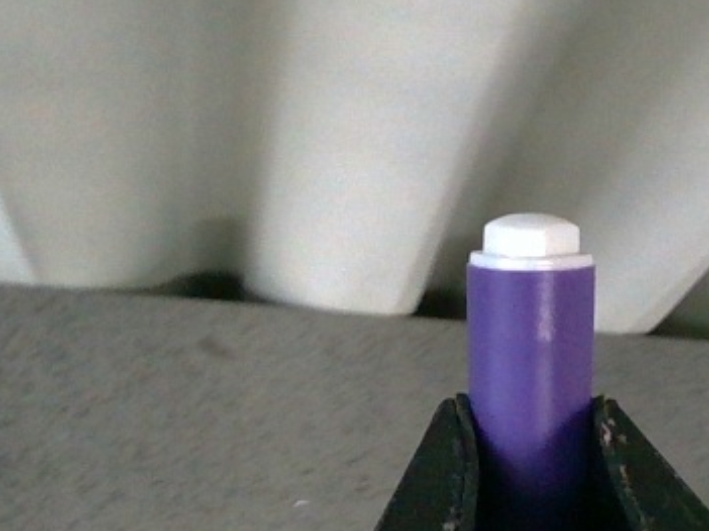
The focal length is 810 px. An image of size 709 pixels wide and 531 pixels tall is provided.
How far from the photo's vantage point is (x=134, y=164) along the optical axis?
34.2 cm

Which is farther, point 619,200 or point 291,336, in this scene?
point 291,336

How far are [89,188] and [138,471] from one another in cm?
12.0

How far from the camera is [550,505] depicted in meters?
0.088

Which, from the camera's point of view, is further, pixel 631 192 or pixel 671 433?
pixel 671 433

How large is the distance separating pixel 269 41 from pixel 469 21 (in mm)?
74

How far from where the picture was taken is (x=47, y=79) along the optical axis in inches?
11.13

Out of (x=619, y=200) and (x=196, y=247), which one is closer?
(x=619, y=200)

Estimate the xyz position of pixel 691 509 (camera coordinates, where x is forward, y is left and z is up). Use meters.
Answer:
(0.075, -0.033, -0.024)

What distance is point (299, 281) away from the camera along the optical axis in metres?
0.400

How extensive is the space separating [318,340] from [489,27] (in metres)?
0.199

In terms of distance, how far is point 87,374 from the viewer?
37.3cm

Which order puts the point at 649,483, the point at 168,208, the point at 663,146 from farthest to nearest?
the point at 168,208 → the point at 663,146 → the point at 649,483

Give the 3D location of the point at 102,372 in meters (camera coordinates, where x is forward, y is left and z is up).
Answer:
(0.375, 0.112, -0.048)

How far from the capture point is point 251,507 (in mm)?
352

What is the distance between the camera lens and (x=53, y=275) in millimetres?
390

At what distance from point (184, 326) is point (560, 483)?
323mm

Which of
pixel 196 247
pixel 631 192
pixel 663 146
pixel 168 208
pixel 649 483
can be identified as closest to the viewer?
pixel 649 483

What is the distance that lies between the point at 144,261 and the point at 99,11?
0.161m

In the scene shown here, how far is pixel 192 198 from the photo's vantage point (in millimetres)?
383

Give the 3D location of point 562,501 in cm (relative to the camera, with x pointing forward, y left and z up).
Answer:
(8.8, -2.3, -2.7)

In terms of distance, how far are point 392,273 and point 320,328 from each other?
48 millimetres

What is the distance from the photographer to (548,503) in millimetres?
88
